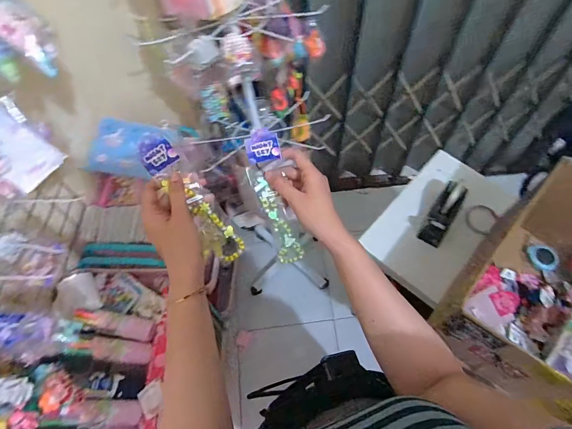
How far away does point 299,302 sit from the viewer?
1476mm

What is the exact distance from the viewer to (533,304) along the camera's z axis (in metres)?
0.725

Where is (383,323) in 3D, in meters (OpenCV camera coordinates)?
(0.119, 0.132, 0.423)

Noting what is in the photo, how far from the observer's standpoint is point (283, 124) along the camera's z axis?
1.008m

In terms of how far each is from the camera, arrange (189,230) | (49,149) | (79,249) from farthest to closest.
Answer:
(79,249)
(49,149)
(189,230)

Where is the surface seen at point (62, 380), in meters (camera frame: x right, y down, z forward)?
(-0.388, 0.291, 0.654)

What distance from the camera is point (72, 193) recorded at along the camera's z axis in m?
0.926

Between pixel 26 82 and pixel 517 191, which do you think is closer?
pixel 26 82

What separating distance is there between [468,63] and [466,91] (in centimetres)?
13.4

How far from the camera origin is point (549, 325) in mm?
688

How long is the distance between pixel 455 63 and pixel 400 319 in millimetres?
1087

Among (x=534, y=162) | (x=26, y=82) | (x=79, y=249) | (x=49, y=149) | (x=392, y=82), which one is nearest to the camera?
(x=49, y=149)

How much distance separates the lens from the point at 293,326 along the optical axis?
57.80 inches

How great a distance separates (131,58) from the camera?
38.51 inches

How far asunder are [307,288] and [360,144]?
0.635m

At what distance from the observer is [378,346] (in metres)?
0.432

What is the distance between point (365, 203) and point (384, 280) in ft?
4.920

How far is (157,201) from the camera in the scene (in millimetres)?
458

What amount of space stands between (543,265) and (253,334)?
3.404 ft

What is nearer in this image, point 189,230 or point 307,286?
point 189,230

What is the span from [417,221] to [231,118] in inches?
23.00

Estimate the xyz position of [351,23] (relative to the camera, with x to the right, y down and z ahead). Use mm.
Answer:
(192, -546, 1050)

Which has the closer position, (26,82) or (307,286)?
(26,82)
